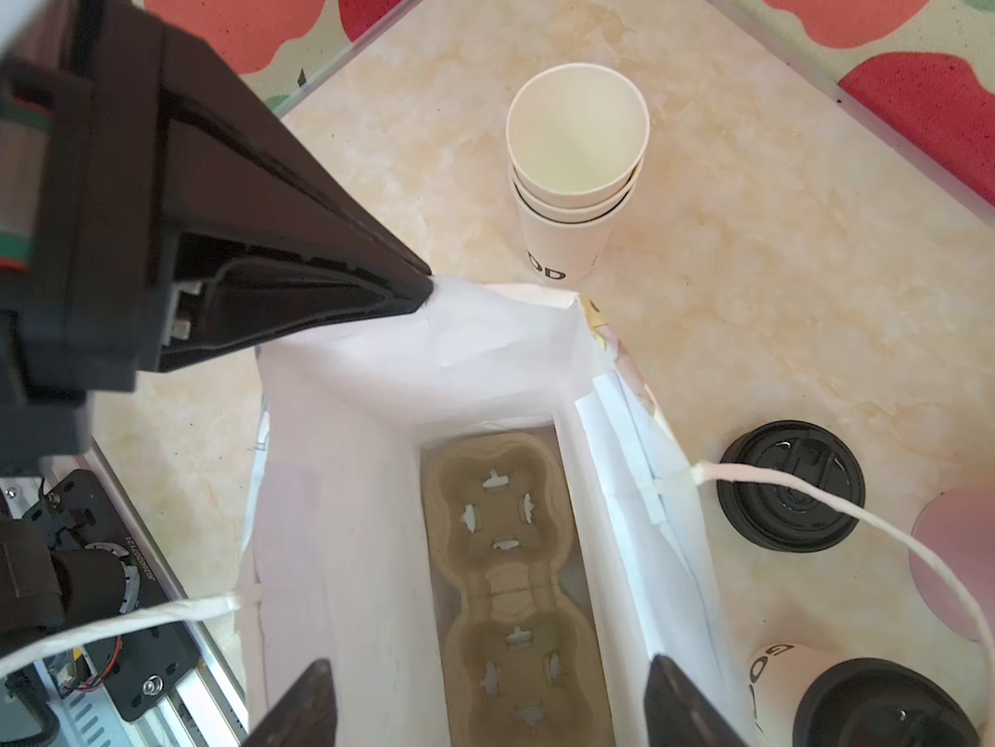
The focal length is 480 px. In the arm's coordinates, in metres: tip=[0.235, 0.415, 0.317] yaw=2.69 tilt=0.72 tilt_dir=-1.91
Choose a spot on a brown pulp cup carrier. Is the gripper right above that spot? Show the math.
Brown pulp cup carrier: at (508, 610)
Spot straight below the gripper: (519, 576)
Gap right in the picture ~ -0.008 m
Gap up in the picture ~ -0.022 m
Picture right, in the arm's axes = (cos(yaw), sin(yaw)) = (cos(2.69), sin(2.69)) = (-0.900, 0.436)
Picture up, in the arm's axes = (-sin(yaw), cos(yaw)) = (-0.436, -0.900)
Move = gap right * picture right + gap up * picture up = -0.008 * (-0.900, 0.436) + (-0.022) * (-0.436, -0.900) = (0.017, 0.016) m
New position = tip + move = (0.235, 0.415) + (0.017, 0.016) = (0.252, 0.431) m
Length of the move = sqrt(0.017**2 + 0.016**2) = 0.023 m
Lined up (within 0.02 m)? 0.023 >= 0.02, so no
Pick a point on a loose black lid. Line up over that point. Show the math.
Loose black lid: at (802, 525)
Spot straight below the gripper: (519, 576)
Gap right in the picture ~ 0.197 m
Gap up in the picture ~ 0.031 m
Picture right, in the arm's axes = (cos(yaw), sin(yaw)) = (cos(2.69), sin(2.69)) = (-0.900, 0.436)
Picture up, in the arm's axes = (-sin(yaw), cos(yaw)) = (-0.436, -0.900)
Move = gap right * picture right + gap up * picture up = 0.197 * (-0.900, 0.436) + 0.031 * (-0.436, -0.900) = (-0.191, 0.058) m
New position = tip + move = (0.235, 0.415) + (-0.191, 0.058) = (0.044, 0.473) m
Length of the move = sqrt((-0.191)**2 + 0.058**2) = 0.200 m
Already lined up (within 0.02 m)? 0.200 >= 0.02, so no
